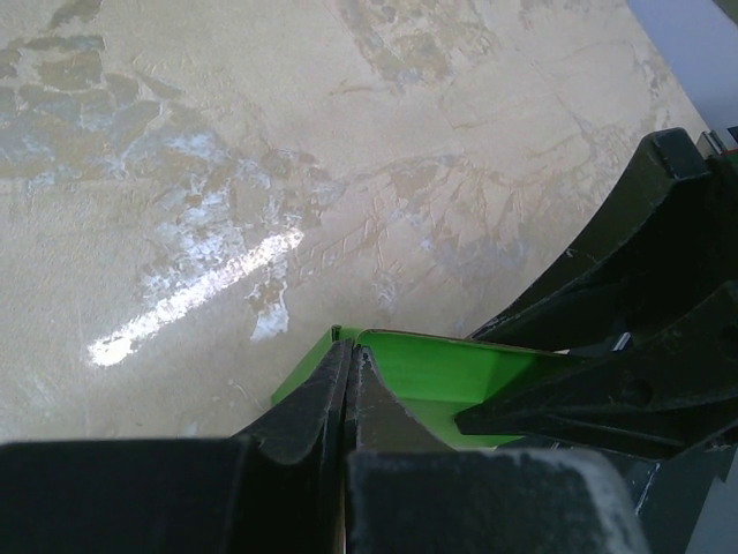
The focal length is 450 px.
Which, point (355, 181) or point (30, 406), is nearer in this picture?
point (30, 406)

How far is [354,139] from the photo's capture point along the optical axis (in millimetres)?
284

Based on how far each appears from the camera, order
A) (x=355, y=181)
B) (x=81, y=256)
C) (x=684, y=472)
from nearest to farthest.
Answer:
1. (x=81, y=256)
2. (x=355, y=181)
3. (x=684, y=472)

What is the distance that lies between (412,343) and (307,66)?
0.209 metres

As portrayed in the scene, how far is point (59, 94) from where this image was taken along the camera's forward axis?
21.2cm

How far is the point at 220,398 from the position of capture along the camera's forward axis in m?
0.209

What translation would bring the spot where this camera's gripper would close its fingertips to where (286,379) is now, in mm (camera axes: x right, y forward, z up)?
(-35, 69, -23)

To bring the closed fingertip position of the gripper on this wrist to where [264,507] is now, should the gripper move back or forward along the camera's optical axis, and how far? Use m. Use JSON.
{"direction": "back", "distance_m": 0.104}

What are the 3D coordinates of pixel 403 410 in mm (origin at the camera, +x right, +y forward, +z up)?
(5, 91, -26)

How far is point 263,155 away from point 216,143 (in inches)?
1.01

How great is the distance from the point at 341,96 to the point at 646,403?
0.244 m

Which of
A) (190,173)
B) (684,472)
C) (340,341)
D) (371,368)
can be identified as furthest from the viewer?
(684,472)

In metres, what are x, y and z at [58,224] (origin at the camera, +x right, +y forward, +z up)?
(-0.141, 0.198, 0.025)

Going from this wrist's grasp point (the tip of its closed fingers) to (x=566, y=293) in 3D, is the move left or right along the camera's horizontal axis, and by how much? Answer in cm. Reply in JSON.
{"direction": "right", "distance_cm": 7.6}

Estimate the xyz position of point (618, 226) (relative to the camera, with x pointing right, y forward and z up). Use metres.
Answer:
(0.076, 0.141, 0.017)

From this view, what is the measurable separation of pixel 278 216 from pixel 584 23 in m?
0.408

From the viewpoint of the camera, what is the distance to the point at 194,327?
21.2 centimetres

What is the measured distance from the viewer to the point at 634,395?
12.9 cm

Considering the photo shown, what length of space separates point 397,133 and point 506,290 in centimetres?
13.0

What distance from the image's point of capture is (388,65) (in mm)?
314

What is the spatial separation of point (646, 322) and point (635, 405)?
0.061 metres

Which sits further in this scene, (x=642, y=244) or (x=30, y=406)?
(x=30, y=406)

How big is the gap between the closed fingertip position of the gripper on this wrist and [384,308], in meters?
0.114

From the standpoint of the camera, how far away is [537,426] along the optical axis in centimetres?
16.8

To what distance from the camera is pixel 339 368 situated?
118mm

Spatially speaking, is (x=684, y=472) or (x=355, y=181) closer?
(x=355, y=181)

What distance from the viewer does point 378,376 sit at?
113 mm
